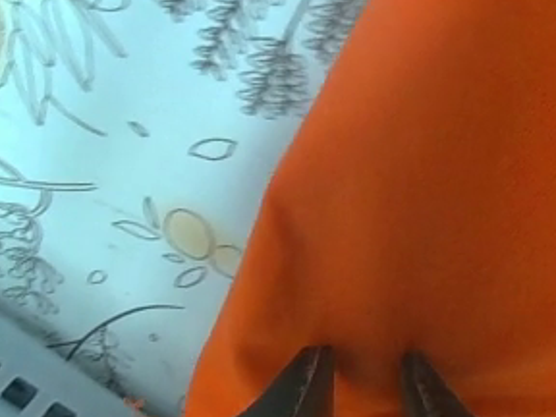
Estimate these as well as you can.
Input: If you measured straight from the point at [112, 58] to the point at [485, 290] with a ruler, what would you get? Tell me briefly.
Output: ~0.074 m
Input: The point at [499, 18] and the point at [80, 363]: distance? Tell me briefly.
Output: roughly 0.150 m
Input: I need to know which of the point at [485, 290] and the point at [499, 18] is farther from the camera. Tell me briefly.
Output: The point at [485, 290] is more distant.
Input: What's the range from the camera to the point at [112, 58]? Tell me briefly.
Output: The camera is 0.133 m from the point at [112, 58].
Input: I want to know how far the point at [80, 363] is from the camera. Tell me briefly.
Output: Roughly 0.207 m from the viewpoint.
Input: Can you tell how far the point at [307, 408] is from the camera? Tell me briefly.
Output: The depth is 0.109 m.
